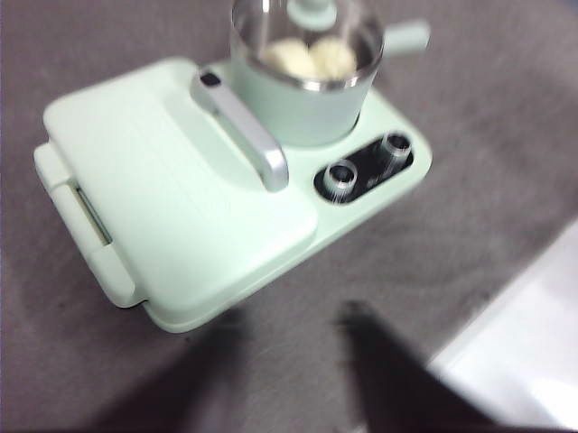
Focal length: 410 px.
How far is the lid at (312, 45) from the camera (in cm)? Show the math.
Actual size ≈ 15.1 cm
Endpoints: (232, 45), (382, 45)
Apparent size = 382 − 232 = 150 px
Depth = focal length × actual size ÷ apparent size = 410 × 15.1 ÷ 150 = 41.3 cm
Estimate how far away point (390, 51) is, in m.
0.48
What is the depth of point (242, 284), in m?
0.34
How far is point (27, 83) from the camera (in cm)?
51.6
